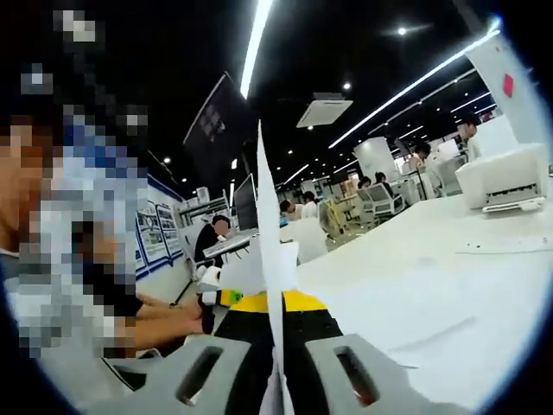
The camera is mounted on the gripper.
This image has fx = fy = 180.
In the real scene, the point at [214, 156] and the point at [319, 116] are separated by 2.92 meters, point to point.
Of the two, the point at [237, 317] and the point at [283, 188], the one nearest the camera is the point at [237, 317].
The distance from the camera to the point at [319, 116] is 3.09 meters.
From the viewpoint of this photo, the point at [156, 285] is 2.08 meters away.
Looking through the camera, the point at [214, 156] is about 0.87 meters away.
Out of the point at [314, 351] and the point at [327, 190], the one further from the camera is the point at [327, 190].
